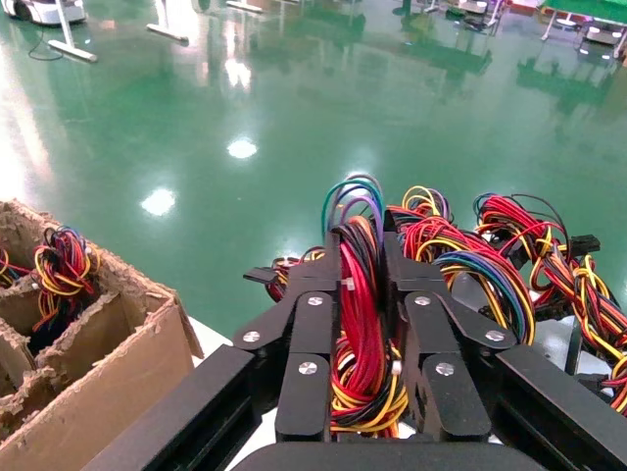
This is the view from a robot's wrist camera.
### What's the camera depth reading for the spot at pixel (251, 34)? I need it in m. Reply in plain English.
The spot at pixel (251, 34) appears at a camera distance of 4.1 meters.

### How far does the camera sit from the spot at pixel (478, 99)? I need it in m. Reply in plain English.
The spot at pixel (478, 99) sits 3.4 meters from the camera.

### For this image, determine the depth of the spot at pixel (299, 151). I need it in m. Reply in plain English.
The spot at pixel (299, 151) appears at a camera distance of 2.5 meters.

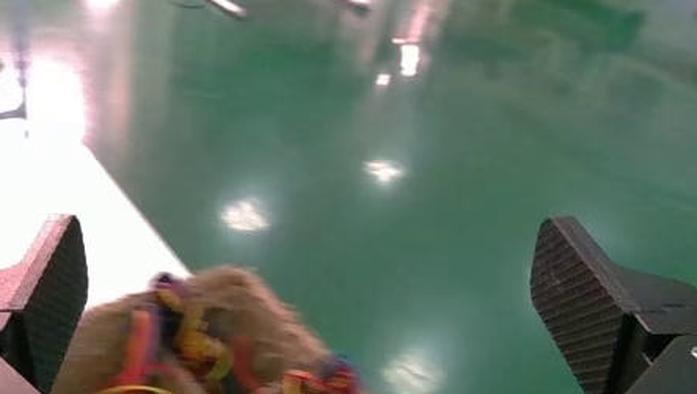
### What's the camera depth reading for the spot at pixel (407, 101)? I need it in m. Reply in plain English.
The spot at pixel (407, 101) appears at a camera distance of 3.1 meters.

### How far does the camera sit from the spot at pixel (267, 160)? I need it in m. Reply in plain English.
The spot at pixel (267, 160) sits 2.5 meters from the camera.

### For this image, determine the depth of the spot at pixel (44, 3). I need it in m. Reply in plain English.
The spot at pixel (44, 3) appears at a camera distance of 3.2 meters.

